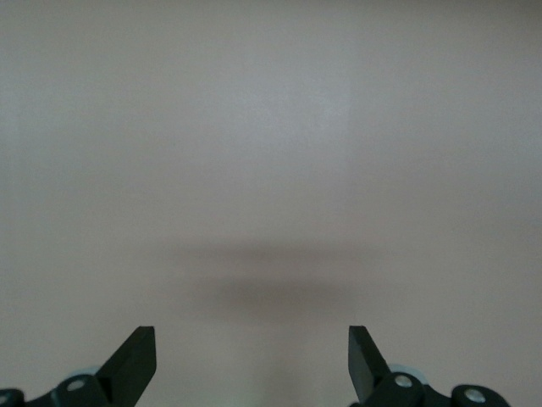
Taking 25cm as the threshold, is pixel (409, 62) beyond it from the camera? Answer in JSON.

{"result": true}

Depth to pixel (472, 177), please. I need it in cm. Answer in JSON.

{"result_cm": 60}

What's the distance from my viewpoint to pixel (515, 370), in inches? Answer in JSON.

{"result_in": 25}

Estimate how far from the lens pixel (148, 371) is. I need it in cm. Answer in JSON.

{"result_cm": 14}

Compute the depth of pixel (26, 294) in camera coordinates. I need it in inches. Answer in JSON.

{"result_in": 26}

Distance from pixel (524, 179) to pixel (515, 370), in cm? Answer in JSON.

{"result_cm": 37}

